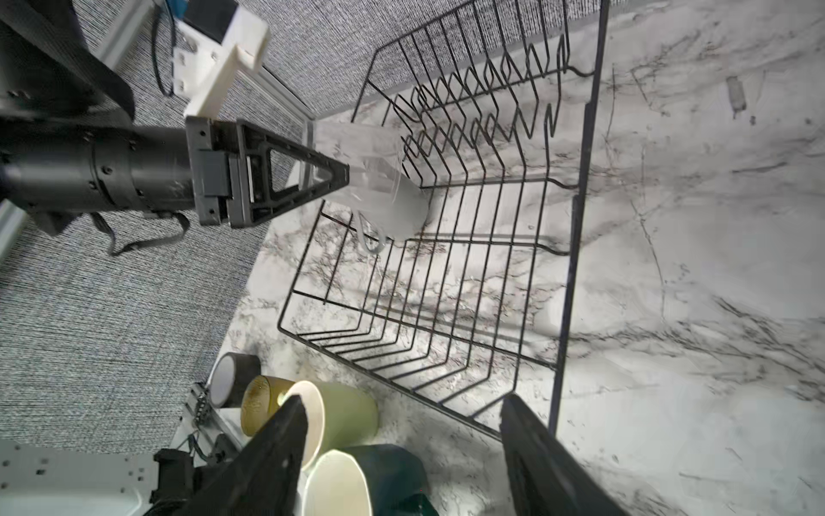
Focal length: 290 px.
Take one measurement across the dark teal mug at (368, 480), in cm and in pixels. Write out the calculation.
Actual span ≈ 12.2 cm
Edge pixels: (307, 480), (426, 480)
Apparent span = 426 - 307 = 119 px
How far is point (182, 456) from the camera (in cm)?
45.5
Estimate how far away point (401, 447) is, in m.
0.317
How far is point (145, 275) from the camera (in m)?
0.635
